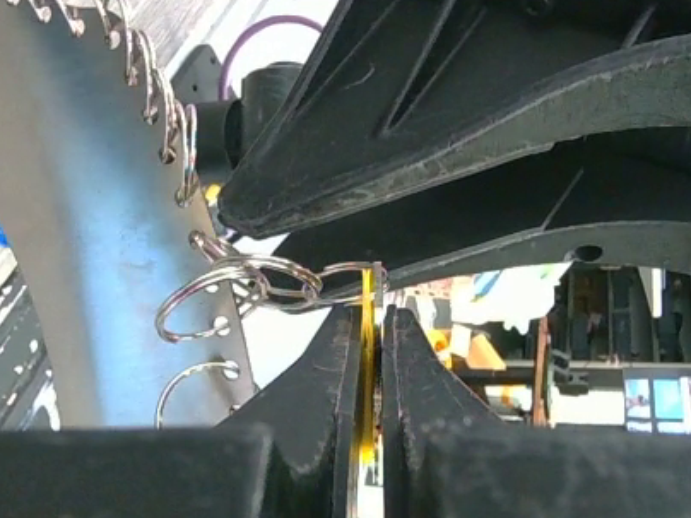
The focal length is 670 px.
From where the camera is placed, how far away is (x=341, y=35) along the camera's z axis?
147 millimetres

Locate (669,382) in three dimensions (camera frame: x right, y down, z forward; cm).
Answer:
(191.2, 72.6, 387.9)

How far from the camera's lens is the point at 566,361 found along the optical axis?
10.562 feet

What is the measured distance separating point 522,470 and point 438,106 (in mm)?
113

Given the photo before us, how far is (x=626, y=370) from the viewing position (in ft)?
13.098

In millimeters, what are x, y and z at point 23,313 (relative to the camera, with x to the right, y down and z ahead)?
(-187, 32, 399)

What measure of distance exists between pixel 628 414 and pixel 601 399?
17.6 cm

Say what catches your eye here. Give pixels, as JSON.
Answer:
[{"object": "thin yellow tag", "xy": [370, 399]}]

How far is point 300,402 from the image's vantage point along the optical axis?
8.8 centimetres

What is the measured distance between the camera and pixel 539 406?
2932 millimetres

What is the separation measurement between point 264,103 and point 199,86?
139 millimetres

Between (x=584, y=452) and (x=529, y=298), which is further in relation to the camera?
(x=529, y=298)

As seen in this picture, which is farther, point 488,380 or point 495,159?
point 488,380

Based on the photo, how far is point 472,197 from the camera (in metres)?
0.163

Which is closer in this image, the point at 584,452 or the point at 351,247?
the point at 584,452

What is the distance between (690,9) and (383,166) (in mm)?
67

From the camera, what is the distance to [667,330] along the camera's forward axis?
5.019 metres

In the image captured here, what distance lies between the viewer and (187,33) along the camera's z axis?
1.826ft
